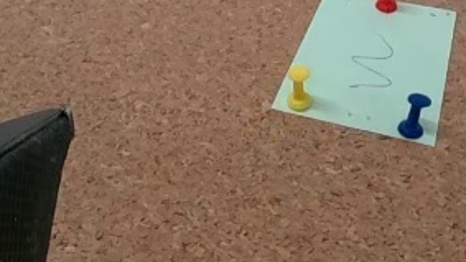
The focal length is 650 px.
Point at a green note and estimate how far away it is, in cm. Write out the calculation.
Pixel: (368, 66)
Edges: (300, 47), (444, 79)
Size in pixels = √((444 - 300)² + (79 - 47)²) = 148 px
Actual size ≈ 5.0 cm
Depth = focal length · actual size / size in pixels = 650 · 5.0 / 148 = 22.0 cm
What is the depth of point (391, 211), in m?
0.170
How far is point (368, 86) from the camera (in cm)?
21.1
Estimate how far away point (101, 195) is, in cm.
17.6
